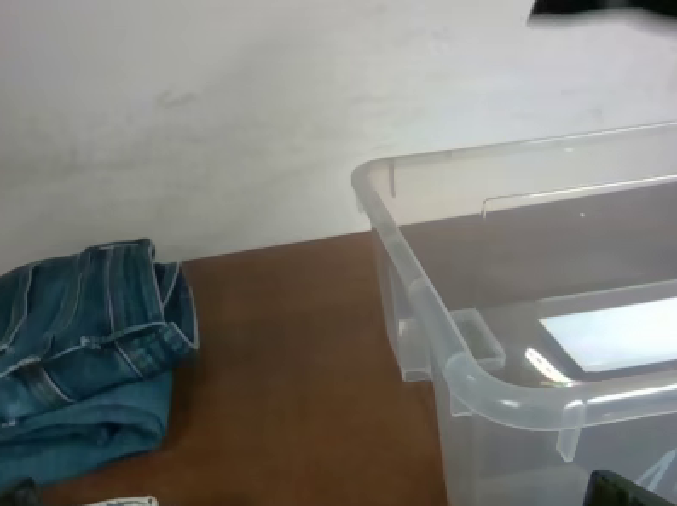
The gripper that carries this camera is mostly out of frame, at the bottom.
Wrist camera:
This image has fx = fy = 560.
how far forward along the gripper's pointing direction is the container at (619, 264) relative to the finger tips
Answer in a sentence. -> Projected onto the approach axis, the distance from the fingertips to the container at (619, 264) comes to 34.5 cm.
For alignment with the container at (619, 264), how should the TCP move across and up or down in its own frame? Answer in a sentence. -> In the end effector's frame, pointing the fingers straight at the container at (619, 264) calls for a shift of 24.4 cm to the right and 9.2 cm down.
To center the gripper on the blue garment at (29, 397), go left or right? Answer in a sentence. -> To center on the blue garment at (29, 397), the arm must translate left.
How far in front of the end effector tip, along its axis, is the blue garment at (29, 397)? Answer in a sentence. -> Ignoring sideways offset, the blue garment at (29, 397) is ahead of the fingertips along the gripper's pointing direction by 21.1 cm.
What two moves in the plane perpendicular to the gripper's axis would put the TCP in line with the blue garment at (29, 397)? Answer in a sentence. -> To line the gripper up with the blue garment at (29, 397) in its own frame, it should move 17.8 cm to the left and 12.8 cm down.
